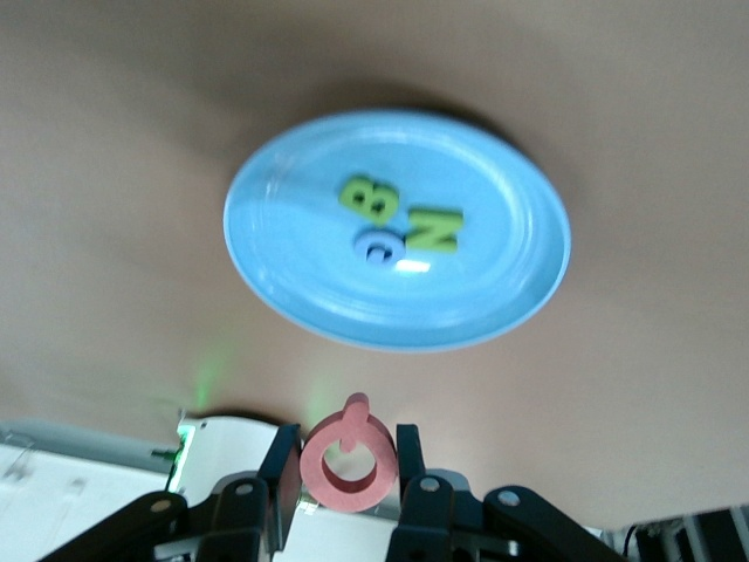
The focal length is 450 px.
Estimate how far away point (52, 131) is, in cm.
24.8
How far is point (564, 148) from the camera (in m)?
0.222
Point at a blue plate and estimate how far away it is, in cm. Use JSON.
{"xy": [503, 221], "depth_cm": 25.5}
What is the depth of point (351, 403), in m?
0.146
